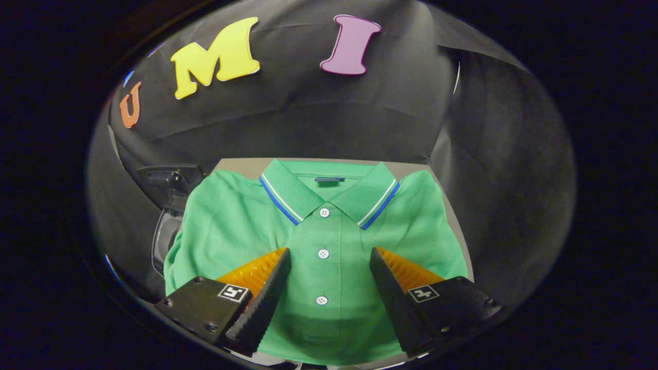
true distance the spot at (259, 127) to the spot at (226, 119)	0.136 m
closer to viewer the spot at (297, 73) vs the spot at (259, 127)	The spot at (297, 73)
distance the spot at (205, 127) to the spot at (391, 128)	0.681 m
